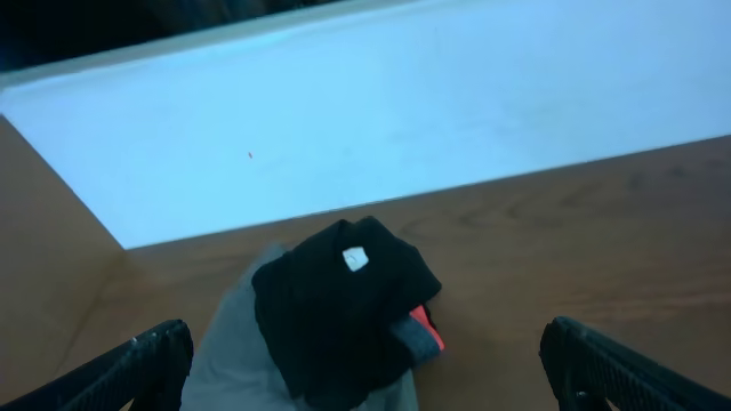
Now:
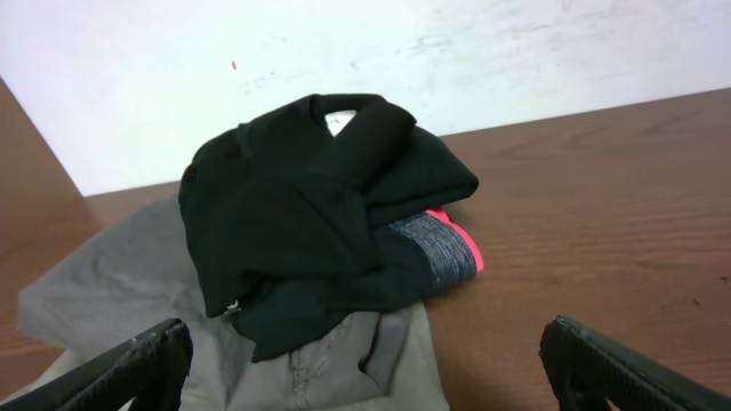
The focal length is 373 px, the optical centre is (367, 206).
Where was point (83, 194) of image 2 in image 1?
[125, 248]
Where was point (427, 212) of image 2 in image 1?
[410, 315]
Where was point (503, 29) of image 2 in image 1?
[462, 123]
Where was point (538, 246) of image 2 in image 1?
[480, 314]
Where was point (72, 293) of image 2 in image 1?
[204, 388]
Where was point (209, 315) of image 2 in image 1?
[292, 396]
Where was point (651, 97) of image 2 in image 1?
[573, 161]
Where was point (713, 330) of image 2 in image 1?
hidden
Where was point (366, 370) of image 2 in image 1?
out of view
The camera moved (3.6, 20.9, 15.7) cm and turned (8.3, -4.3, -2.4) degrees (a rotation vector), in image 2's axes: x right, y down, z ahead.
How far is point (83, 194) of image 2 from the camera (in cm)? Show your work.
Same point in image 1: (125, 248)
Lens distortion: small
With the camera's turn undone = (125, 248) rotated by (-8.3, 4.3, 2.4) degrees = (155, 291)
Disparity in y = 291 − 194 = 97 px
Pixels from centre = 291 − 206 = 85 px
Depth = (focal length × move down − pixels from centre × move ahead) ÷ disparity = (373 × 20.9 − 85 × 15.7) ÷ 97 = (7795.7 − 1334.5) ÷ 97 = 6461.2 ÷ 97 = 66.6 cm
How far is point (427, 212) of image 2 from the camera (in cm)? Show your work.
Same point in image 1: (410, 315)
Lens distortion: small
With the camera's turn undone = (410, 315) rotated by (-8.3, 4.3, 2.4) degrees = (436, 381)
Disparity in y = 381 − 212 = 169 px
Pixels from centre = 381 − 206 = 175 px
Depth = (focal length × move down − pixels from centre × move ahead) ÷ disparity = (373 × 20.9 − 175 × 15.7) ÷ 169 = (7795.7 − 2747.5) ÷ 169 = 5048.2 ÷ 169 = 29.9 cm
